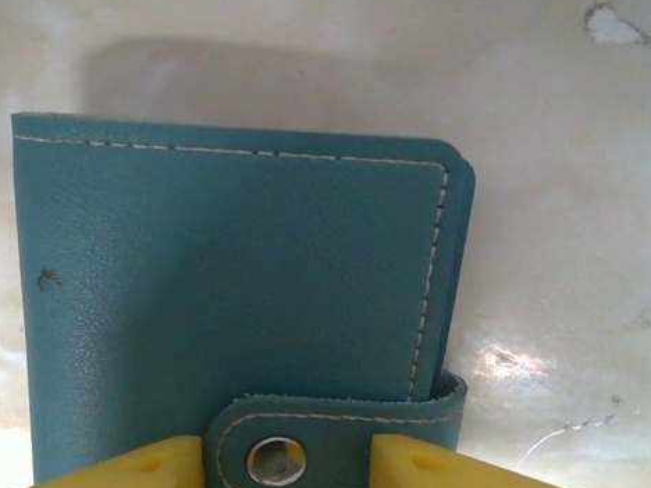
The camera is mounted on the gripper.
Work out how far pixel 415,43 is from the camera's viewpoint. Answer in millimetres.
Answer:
about 95 mm
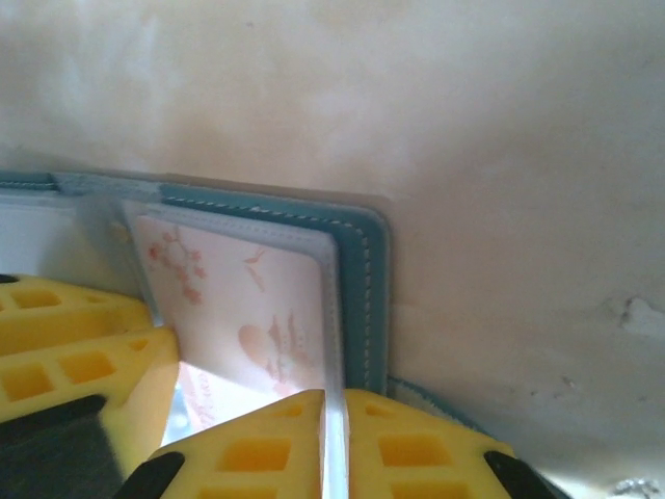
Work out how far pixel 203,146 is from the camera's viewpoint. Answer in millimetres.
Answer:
about 90 mm
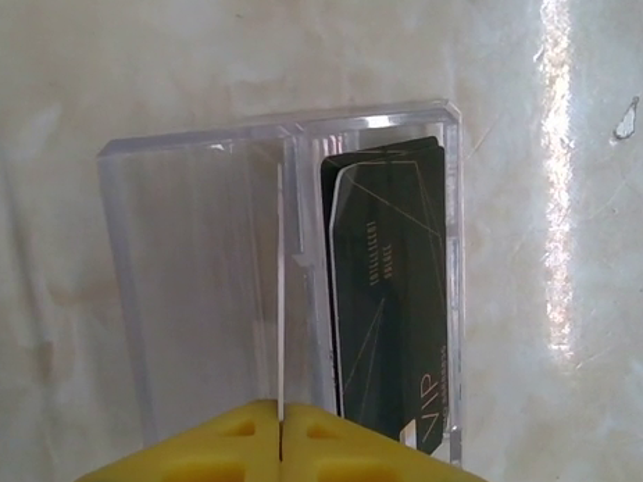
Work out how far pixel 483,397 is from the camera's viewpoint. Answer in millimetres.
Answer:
about 178 mm
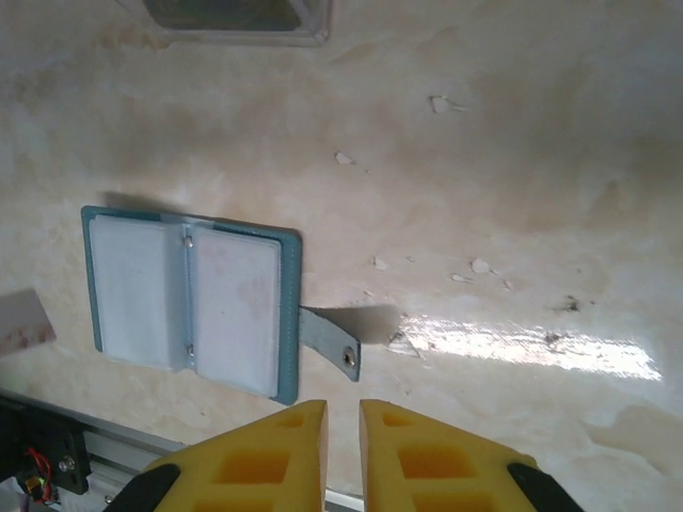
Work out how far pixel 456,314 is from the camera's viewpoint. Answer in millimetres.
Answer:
about 198 mm
